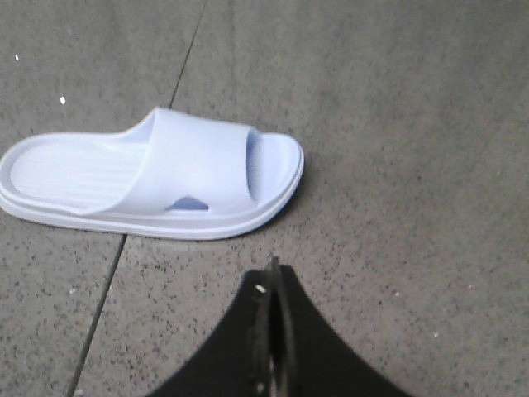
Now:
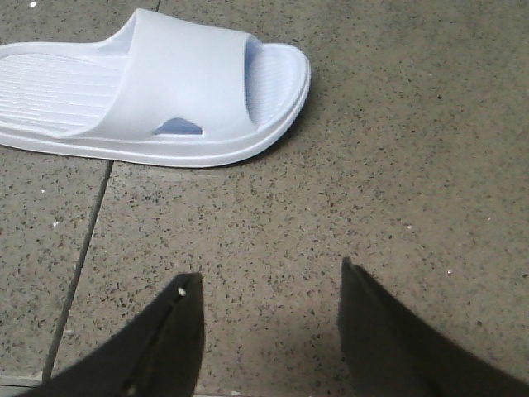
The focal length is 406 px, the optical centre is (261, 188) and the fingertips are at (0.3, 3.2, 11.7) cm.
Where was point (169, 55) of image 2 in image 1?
[182, 145]
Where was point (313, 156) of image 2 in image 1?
[308, 229]
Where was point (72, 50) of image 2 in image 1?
[97, 140]
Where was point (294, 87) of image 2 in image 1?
[289, 170]
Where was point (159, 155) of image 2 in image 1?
[169, 229]
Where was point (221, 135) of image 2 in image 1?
[225, 211]
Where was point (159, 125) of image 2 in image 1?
[171, 202]
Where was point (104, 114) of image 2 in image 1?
[124, 194]
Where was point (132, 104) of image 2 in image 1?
[149, 185]
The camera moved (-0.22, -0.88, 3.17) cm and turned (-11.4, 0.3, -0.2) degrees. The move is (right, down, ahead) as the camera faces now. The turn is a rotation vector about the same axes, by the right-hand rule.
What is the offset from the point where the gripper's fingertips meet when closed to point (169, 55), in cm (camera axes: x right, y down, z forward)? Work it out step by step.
In image 1: (182, 145)
Lens distortion: small
Without the rotation = (182, 145) rotated by (11.4, -0.3, 0.2) degrees = (177, 60)
Shift in x = 177 − 169 = 8 px, too small to triangulate
Depth by eye ≈ 25.6 cm
Right of the camera = (x − centre x) × depth / focal length = (169 − 261) × 25.6 / 406 = -5.8 cm
Down from the camera = (y − centre y) × depth / focal length = (55 − 188) × 25.6 / 406 = -8.4 cm
Offset = (right, down, depth) − fingertips = (-5.8, -8.4, 25.6) − (0.3, 3.2, 11.7) = (-6.1, -11.6, 13.9) cm
Would closing now pinch that exact spot? no
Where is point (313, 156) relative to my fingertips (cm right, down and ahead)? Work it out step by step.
In image 1: (308, 229)
Lens distortion: small
Without the rotation = (308, 229) rotated by (11.4, -0.3, 0.2) degrees = (306, 148)
Shift in y = 148 − 156 = -8 px, too small to triangulate
Depth by eye ≈ 28.6 cm
Right of the camera = (x − centre x) × depth / focal length = (313 − 261) × 28.6 / 406 = 3.7 cm
Down from the camera = (y − centre y) × depth / focal length = (156 − 188) × 28.6 / 406 = -2.3 cm
Offset = (right, down, depth) − fingertips = (3.7, -2.3, 28.6) − (0.3, 3.2, 11.7) = (3.4, -5.5, 16.9) cm
Would closing now pinch that exact spot? no
